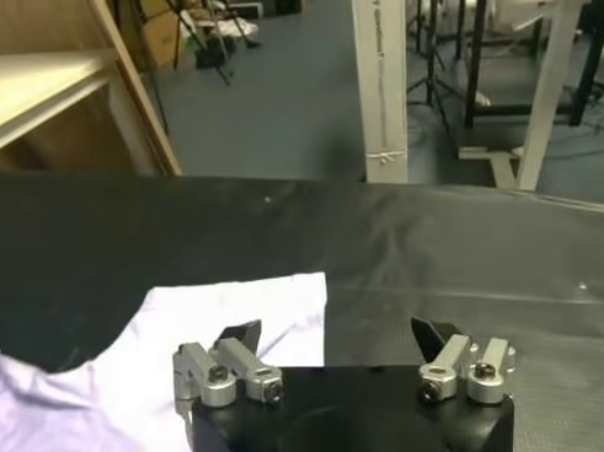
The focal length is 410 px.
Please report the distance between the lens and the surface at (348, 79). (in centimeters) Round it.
It's roughly 290 centimeters from the lens.
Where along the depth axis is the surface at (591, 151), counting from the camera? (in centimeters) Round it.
174 centimeters or so.
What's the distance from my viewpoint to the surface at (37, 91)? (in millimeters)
Depth: 915 millimeters.
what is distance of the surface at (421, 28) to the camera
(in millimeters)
I'd estimate 3153 millimeters.
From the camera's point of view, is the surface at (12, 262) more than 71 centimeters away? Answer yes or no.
no
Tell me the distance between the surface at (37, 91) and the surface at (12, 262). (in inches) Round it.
Estimated: 26 inches.
